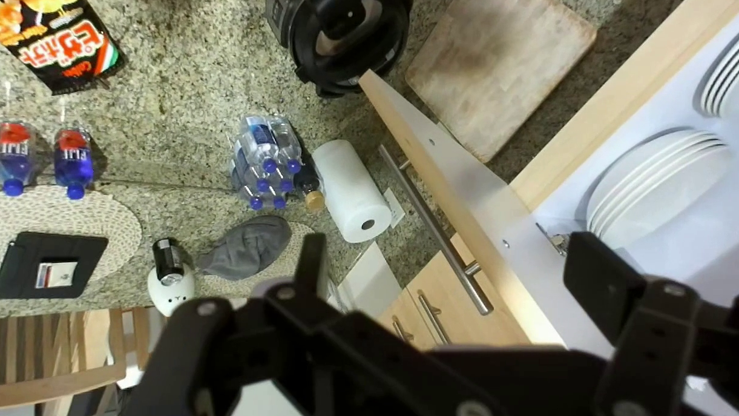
How far is the handle near x=434, y=228 from where the picture was taken in millimetres?
It's roughly 398 millimeters from the lens.
how far away is the handle near x=434, y=228 from point x=162, y=261
Use millimetres.
Best guess: 940 millimeters.
How far away does point x=162, y=261 sit from the point where this was shot in millimetres?
Somewhere near 1125 millimeters.
Which of these is closer to the viewer: point x=333, y=134 or point x=155, y=186?
Looks like point x=155, y=186.
In this picture, how far from the camera is point x=153, y=8 in millimetres?
Around 851 millimeters.
Please report the distance between the lens and point x=183, y=266. Use millimetres.
Approximately 1164 millimeters.
Which one's nearer, point x=333, y=46 or point x=472, y=16?
Point x=333, y=46, it seems.
